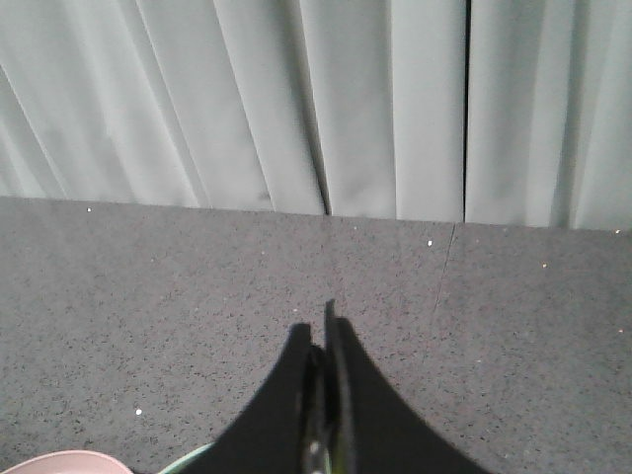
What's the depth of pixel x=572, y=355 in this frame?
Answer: Depth: 0.456 meters.
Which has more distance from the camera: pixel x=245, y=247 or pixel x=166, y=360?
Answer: Pixel x=245, y=247 is the farther one.
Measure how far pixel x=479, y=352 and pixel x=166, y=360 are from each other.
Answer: Around 0.326 meters, point to point.
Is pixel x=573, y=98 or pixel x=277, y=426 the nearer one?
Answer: Pixel x=277, y=426, by the look of it.
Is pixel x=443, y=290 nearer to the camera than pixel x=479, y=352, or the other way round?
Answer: Pixel x=479, y=352 is closer to the camera.
